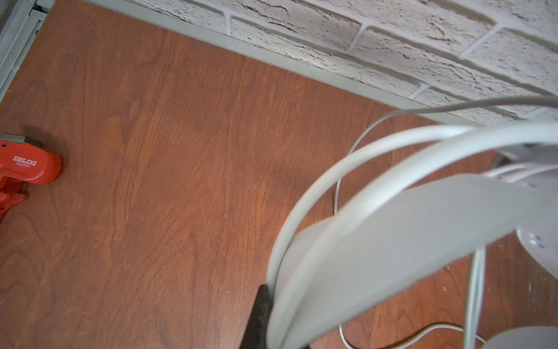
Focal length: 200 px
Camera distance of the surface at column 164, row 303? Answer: 0.231 meters
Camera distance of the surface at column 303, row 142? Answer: 0.284 meters
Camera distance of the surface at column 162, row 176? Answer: 0.252 meters
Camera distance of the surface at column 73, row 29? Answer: 0.268 meters
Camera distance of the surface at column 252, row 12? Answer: 0.272 meters
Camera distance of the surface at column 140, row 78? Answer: 0.269 meters
